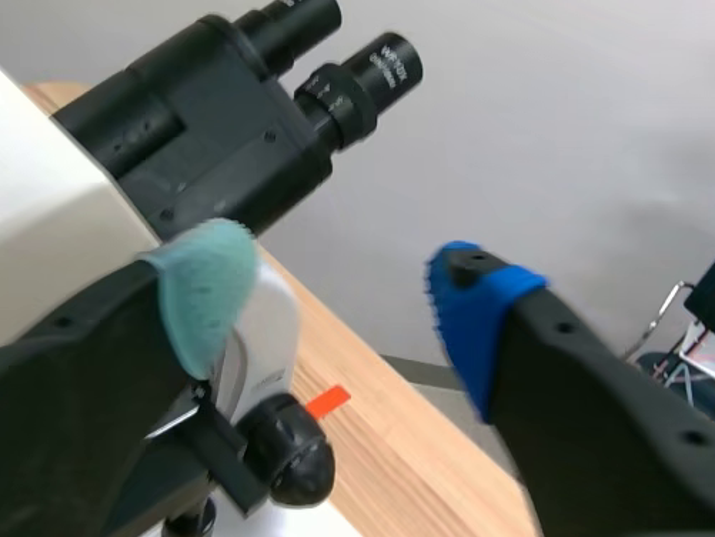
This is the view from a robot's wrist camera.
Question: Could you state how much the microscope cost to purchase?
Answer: The purchase price of the microscope cannot be determined from the photo.

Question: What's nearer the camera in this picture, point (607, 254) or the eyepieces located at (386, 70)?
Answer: the eyepieces located at (386, 70)

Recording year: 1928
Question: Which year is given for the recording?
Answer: The year given is 1928.

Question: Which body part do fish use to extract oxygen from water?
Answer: Their gills.

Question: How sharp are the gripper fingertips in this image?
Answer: The gripper fingertips appear blurred and out of focus.

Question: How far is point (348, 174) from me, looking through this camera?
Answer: 119.8 cm

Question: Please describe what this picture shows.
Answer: The picture shows a microscope with a black binocular head and a pale body on a wooden surface, viewed between two dark gripper fingers with teal and blue tips, against a plain light wall.

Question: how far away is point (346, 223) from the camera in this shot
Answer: 127.4 cm

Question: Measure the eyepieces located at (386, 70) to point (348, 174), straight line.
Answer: 96.8 cm

